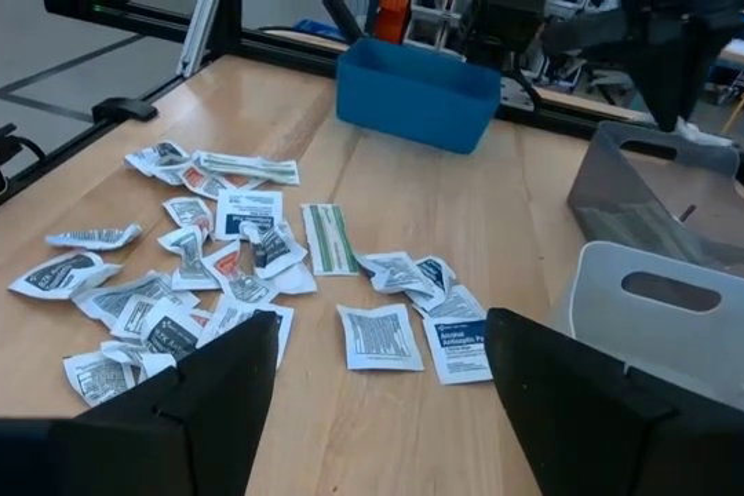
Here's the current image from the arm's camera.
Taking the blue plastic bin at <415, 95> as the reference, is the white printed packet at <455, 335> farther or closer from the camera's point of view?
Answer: Closer.
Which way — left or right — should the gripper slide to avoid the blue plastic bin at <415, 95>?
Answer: Left.
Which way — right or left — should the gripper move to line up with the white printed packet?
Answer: Right.
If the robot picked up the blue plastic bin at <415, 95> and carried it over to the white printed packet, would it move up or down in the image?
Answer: Down.
